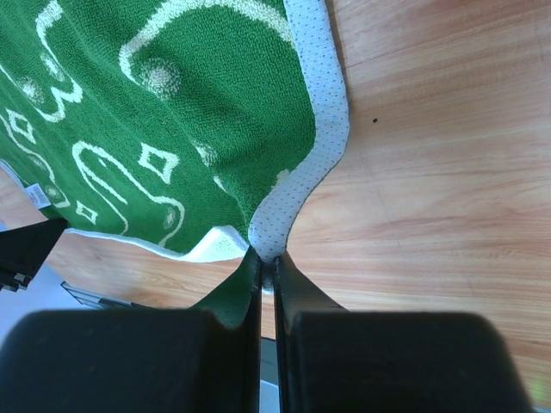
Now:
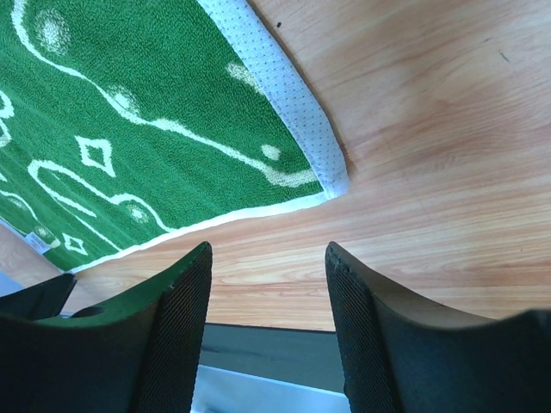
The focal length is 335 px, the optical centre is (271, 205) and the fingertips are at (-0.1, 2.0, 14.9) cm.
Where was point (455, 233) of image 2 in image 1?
[494, 308]
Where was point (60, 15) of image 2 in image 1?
[178, 70]
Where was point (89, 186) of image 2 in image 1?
[135, 181]
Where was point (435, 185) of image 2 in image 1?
[485, 268]
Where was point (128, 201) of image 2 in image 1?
[172, 205]
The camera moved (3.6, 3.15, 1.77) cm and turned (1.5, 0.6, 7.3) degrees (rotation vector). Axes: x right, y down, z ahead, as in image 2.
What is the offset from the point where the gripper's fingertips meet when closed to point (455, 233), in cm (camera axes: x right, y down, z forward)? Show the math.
In image 1: (494, 308)
Lens distortion: small
Corrected for the turn = (494, 308) rotated by (-1.5, -0.6, -7.3) degrees = (502, 288)
Shift in y = 288 - 233 = 55 px
Pixels from centre = 288 - 205 = 83 px
Depth = (focal length * move down - pixels from centre * move ahead) / shift = (335 * 3.15 - 83 * 1.77) / 55 = (1055.25 - 146.91) / 55 = 908.34 / 55 = 16.5 cm
Right of the camera = (x - centre x) * depth / focal length = (455 - 271) * 16.5 / 335 = 9.1 cm
Down from the camera = (y - centre y) * depth / focal length = (233 - 205) * 16.5 / 335 = 1.4 cm
From the fingertips = (right, down, depth) - fingertips = (9.1, 1.4, 16.5) - (-0.1, 2.0, 14.9) = (9.2, -0.6, 1.6) cm
If I closed now, would that point be between the fingertips? no
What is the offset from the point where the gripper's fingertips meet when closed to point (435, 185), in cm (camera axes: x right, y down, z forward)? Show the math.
In image 1: (485, 268)
Lens distortion: small
Corrected for the turn = (485, 268) rotated by (-1.5, -0.6, -7.3) degrees = (488, 249)
Shift in y = 249 - 185 = 64 px
Pixels from centre = 249 - 205 = 44 px
Depth = (focal length * move down - pixels from centre * move ahead) / shift = (335 * 3.15 - 44 * 1.77) / 64 = (1055.25 - 77.88) / 64 = 977.37 / 64 = 15.3 cm
Right of the camera = (x - centre x) * depth / focal length = (435 - 271) * 15.3 / 335 = 7.5 cm
Down from the camera = (y - centre y) * depth / focal length = (185 - 205) * 15.3 / 335 = -0.9 cm
From the fingertips = (right, down, depth) - fingertips = (7.5, -0.9, 15.3) - (-0.1, 2.0, 14.9) = (7.6, -2.9, 0.4) cm
If I closed now, would that point be between the fingertips? no
